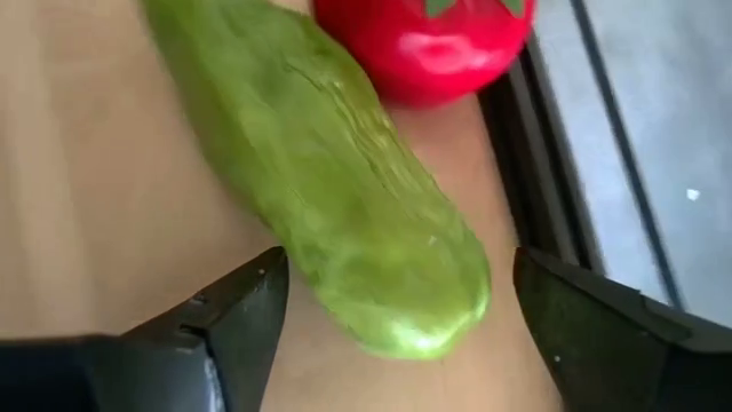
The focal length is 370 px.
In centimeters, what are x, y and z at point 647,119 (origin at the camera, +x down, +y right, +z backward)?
(-33.2, 108.8, -141.6)

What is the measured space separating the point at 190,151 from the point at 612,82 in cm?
167.8

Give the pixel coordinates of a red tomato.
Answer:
(429, 36)

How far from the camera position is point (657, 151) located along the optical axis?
1399mm

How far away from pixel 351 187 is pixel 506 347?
9.7 centimetres

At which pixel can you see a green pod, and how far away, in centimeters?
[333, 184], 8.8 centimeters

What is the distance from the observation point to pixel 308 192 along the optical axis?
87 millimetres

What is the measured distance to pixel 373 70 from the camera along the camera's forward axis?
105mm

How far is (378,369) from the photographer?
0.125 metres

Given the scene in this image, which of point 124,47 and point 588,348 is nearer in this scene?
point 588,348

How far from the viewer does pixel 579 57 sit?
136.8 centimetres

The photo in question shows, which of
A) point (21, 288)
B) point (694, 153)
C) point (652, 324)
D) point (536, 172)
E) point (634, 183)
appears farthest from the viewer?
point (694, 153)

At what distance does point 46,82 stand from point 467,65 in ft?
0.405

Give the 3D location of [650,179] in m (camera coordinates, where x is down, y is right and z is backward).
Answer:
(-0.099, 1.054, -1.360)

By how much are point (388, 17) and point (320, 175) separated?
44 millimetres

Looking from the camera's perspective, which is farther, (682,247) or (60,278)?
(682,247)

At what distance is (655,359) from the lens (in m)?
0.060

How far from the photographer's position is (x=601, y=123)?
4.389 feet

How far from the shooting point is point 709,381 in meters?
0.052
